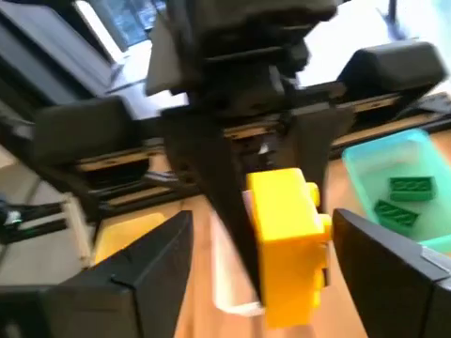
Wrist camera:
### To slide the green block at (412, 189) toward the centre of the photo, which side of it should I push, right or left?
(A) right
(B) left
(A)

### If this photo were cropped to just its right half, would most of the green block at (412, 189) survive the crop?
(A) no
(B) yes
(B)

### If depth is the z coordinate along the optical axis, pointing away from the lens, is the depth of the green block at (412, 189) lower than that of the yellow block at (292, 228)?
(A) no
(B) yes
(A)

### With only the camera's flash lighting them and equally reflective surfaces, which should I tell someone will look brighter, the green block at (412, 189) or the yellow block at (292, 228)?
(A) the green block
(B) the yellow block
(B)

